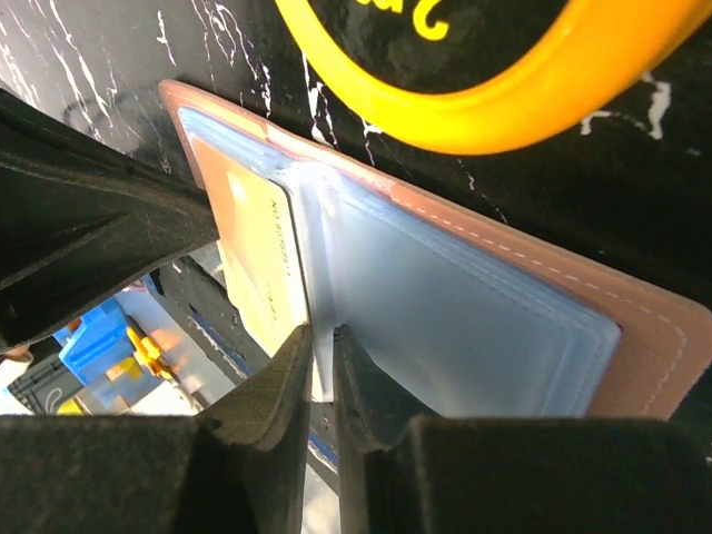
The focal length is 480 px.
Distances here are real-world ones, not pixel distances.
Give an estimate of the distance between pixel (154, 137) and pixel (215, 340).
18.2 cm
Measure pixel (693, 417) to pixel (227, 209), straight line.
13.1 cm
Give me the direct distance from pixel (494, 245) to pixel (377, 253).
3.1 cm
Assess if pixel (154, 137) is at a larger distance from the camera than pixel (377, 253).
Yes
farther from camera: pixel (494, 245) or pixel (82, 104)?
Pixel (82, 104)
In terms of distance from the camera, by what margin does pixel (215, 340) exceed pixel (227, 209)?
18.5 cm
